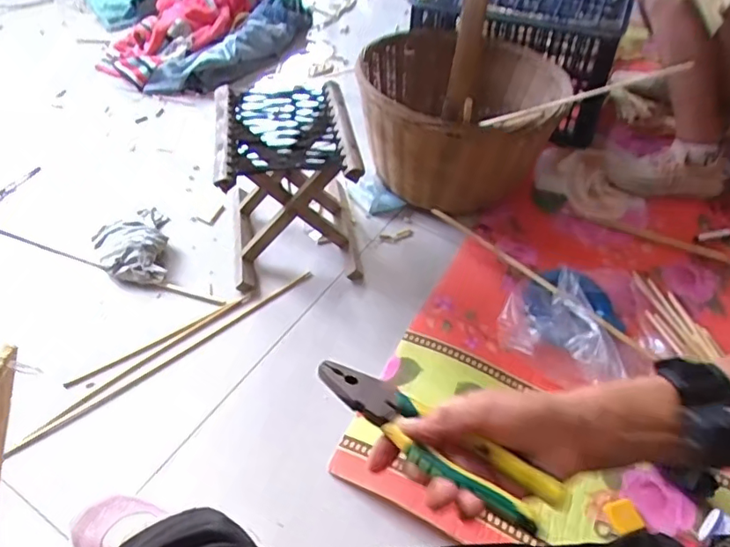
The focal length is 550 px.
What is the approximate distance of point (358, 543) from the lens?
28.23 inches

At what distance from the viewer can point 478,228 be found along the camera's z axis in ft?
3.519

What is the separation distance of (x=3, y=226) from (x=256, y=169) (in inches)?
20.32

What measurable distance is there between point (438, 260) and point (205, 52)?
0.750m

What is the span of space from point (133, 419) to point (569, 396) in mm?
704

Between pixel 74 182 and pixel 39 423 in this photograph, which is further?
pixel 74 182

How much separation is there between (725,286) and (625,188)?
309 millimetres

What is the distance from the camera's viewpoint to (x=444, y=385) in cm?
85.6

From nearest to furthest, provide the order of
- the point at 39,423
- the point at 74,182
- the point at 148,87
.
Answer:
the point at 39,423, the point at 74,182, the point at 148,87

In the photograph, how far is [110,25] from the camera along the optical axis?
142.5 cm

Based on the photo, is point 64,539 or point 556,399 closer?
point 556,399

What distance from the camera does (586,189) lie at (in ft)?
4.460

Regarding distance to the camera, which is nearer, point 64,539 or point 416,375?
point 64,539

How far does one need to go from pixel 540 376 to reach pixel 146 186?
81.8 cm

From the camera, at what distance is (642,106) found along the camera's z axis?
1513 mm

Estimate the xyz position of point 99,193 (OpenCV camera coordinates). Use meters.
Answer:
(-0.526, -0.159, 1.097)

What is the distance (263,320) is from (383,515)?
0.377 m

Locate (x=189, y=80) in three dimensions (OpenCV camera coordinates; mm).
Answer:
(-408, -450, 1292)

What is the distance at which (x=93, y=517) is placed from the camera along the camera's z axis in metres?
0.677

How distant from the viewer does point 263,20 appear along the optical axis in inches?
53.31

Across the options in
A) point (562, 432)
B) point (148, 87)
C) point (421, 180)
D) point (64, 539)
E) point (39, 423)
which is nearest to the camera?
point (562, 432)

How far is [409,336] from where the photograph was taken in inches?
35.97

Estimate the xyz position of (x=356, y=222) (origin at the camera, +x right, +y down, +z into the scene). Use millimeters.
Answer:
(-17, -100, 1080)
